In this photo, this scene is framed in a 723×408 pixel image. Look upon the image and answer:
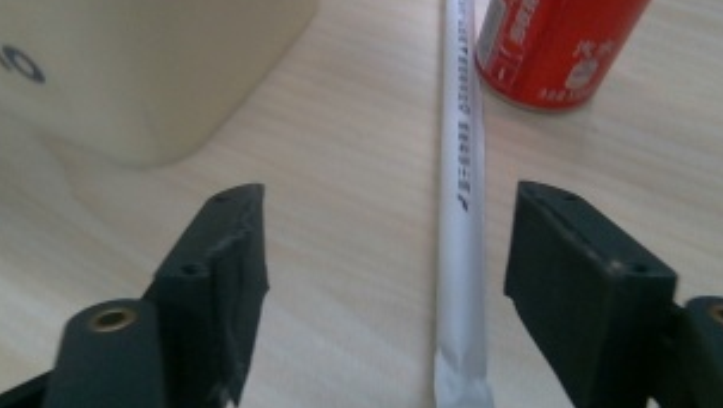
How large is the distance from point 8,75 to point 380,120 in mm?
140

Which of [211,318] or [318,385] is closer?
[211,318]

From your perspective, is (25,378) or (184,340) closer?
(184,340)

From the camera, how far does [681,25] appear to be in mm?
270

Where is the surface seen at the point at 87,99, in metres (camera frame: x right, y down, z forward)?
(-0.092, -0.035, 0.168)

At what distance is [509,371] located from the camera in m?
0.169

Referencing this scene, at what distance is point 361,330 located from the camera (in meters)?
0.172

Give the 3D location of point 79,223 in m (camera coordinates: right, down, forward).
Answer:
(-0.103, 0.007, 0.185)

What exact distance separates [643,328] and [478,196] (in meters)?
0.131

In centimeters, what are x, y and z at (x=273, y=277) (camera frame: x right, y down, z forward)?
(-3.1, 2.5, 17.9)

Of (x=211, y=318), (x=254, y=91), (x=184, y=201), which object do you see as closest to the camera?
(x=211, y=318)

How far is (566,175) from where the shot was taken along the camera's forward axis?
0.212 meters

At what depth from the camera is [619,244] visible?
78 mm

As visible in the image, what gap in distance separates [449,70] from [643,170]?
0.091 metres

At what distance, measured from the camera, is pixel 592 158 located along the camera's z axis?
21.8cm

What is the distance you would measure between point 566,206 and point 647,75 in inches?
7.74

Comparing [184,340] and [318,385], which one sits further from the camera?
[318,385]

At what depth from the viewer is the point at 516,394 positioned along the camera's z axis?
16.5 centimetres

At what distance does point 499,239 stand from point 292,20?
131 millimetres

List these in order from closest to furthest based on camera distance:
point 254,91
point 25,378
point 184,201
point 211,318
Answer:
point 211,318, point 25,378, point 184,201, point 254,91

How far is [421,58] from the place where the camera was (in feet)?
0.796

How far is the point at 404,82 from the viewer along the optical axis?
0.234m

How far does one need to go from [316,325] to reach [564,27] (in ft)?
0.452
